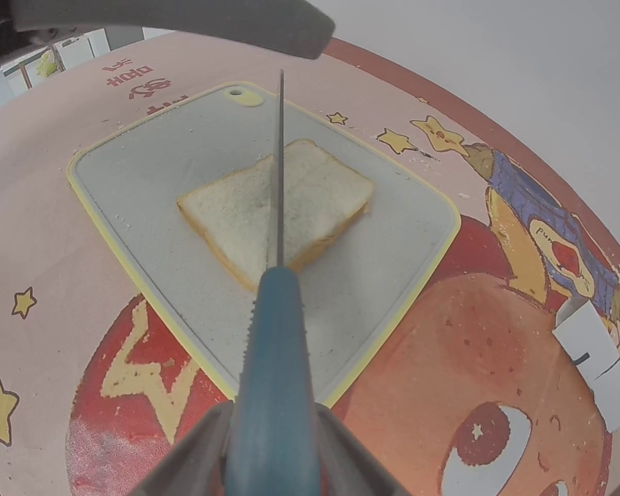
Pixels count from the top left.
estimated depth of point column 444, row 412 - 117 mm
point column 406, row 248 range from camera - 166 mm
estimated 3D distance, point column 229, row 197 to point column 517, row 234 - 232 mm
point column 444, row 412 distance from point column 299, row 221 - 126 mm
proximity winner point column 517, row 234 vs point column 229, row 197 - point column 229, row 197
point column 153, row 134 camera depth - 194 mm
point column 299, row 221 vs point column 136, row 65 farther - point column 136, row 65
